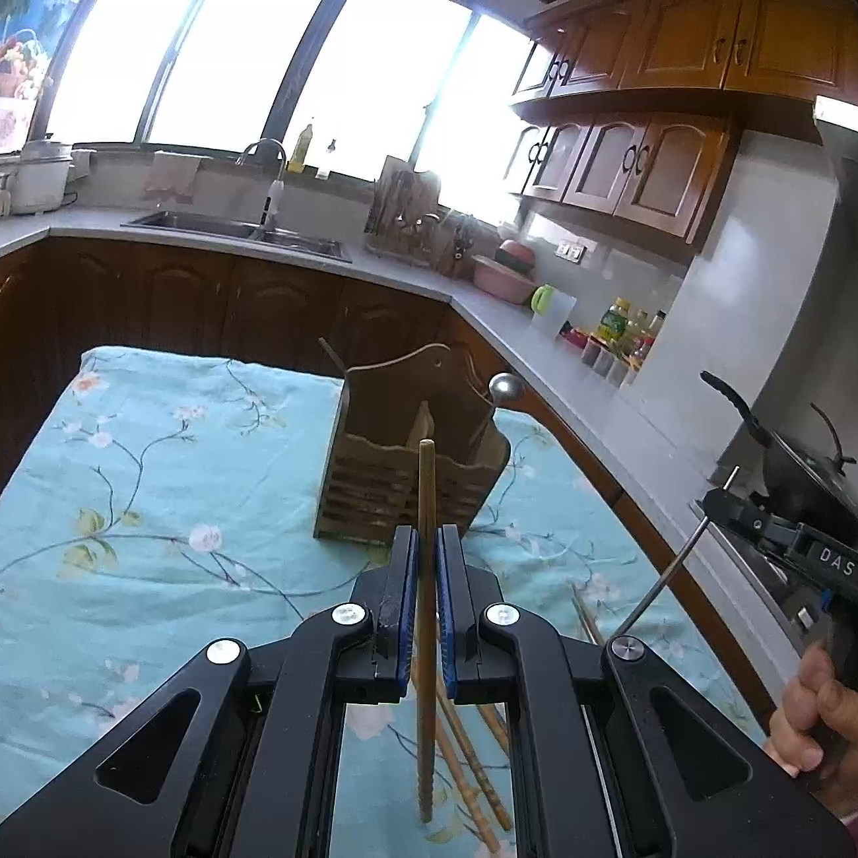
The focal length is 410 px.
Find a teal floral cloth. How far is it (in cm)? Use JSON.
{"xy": [145, 528], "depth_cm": 28.4}
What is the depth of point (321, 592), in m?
0.31
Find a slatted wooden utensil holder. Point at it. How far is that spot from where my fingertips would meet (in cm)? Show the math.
Where the fingertips would meet: pixel (421, 540), depth: about 13.1 cm
Slatted wooden utensil holder: pixel (402, 476), depth: about 33.5 cm
Forward = object depth - fingertip depth = 33.5 - 13.1 = 20.4 cm
Right of the fingertips: about -1.6 cm
Down from the fingertips: about 0.0 cm
Total distance = sqrt(forward^2 + right^2 + down^2) = sqrt(20.4^2 + (-1.6)^2 + 0.0^2) = 20.5 cm
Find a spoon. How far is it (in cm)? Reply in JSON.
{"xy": [506, 387], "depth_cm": 38.4}
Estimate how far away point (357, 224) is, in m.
1.58
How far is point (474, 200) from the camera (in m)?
1.78
